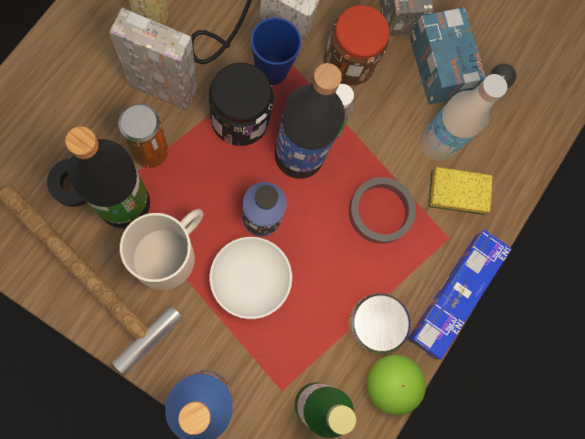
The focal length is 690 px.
* **viewer distance to the mug at (160, 249) (cm):** 99
* **viewer distance to the bottle at (462, 119) (cm):** 91
* **viewer distance to the can at (143, 134) (cm):** 88
